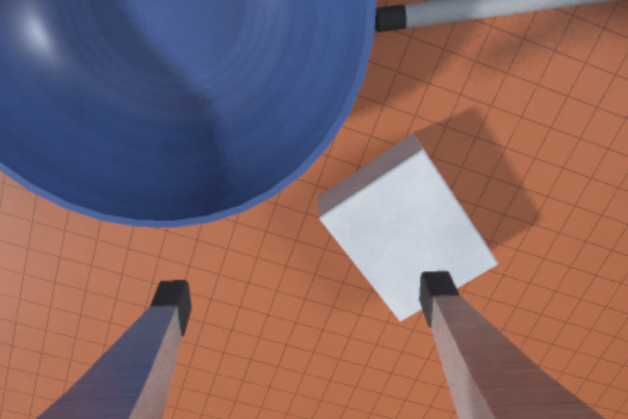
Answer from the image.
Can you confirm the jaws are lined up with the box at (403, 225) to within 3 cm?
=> no
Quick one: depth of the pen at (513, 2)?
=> approx. 23.5 cm
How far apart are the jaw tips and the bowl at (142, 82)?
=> approx. 12.8 cm
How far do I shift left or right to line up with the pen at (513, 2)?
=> right: 8.6 cm
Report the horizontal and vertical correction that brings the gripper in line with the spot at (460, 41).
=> right: 6.8 cm, up: 5.8 cm
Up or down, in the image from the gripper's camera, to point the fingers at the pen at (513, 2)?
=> up
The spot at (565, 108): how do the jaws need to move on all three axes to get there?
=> right: 11.9 cm, up: 2.8 cm, forward: 10.4 cm
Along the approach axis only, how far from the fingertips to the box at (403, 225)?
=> approx. 7.9 cm
